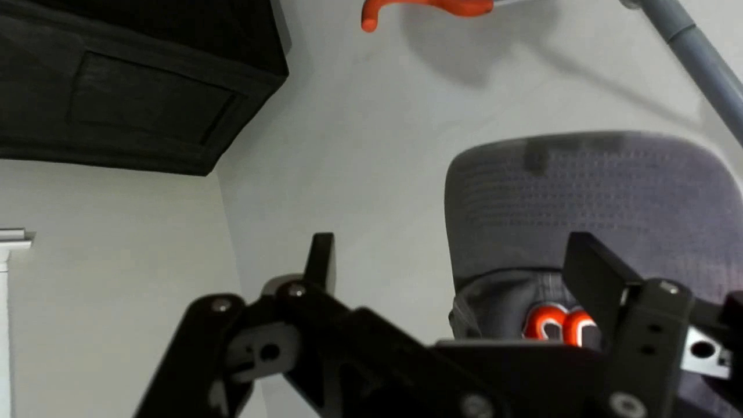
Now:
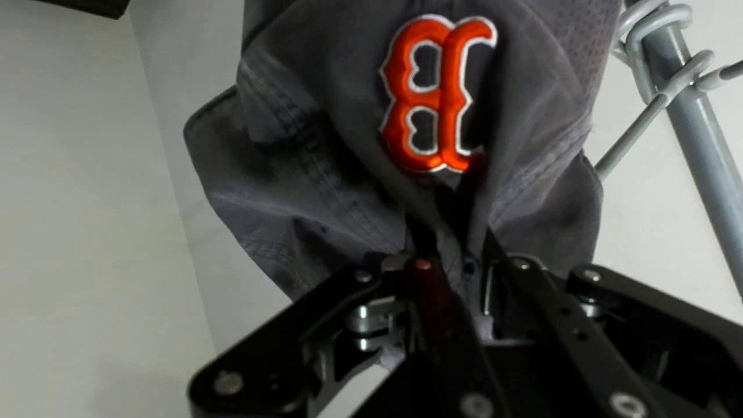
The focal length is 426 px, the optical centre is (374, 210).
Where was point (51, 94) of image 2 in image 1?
[145, 250]
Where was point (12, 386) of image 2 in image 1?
out of view
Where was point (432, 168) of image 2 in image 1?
out of view
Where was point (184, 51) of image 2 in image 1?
[265, 202]
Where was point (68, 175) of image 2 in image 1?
[154, 329]
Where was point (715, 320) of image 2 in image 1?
on the gripper
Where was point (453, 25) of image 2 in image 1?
moved
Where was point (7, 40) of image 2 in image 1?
[113, 206]
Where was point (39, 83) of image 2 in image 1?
[136, 242]
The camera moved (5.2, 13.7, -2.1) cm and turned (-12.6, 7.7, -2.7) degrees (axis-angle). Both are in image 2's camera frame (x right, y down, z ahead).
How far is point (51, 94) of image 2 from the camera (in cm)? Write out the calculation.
In image 1: (145, 250)
Lens distortion: small
With the camera's turn undone = (145, 250) rotated by (12.6, -7.7, 2.7) degrees = (63, 142)
Parallax in y = 142 - 94 = 48 px
Pixels from centre = 142 - 210 = -68 px
Depth = (focal length · move down - pixels from centre · move ahead) / parallax = (426 · 13.7 - (-68) · (-2.1)) / 48 = (5836.2 - 142.8) / 48 = 5693.4 / 48 = 118.6 cm
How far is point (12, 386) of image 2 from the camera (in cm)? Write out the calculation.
In image 1: out of view, so can't triangulate
Depth by eye ≈ 95.1 cm
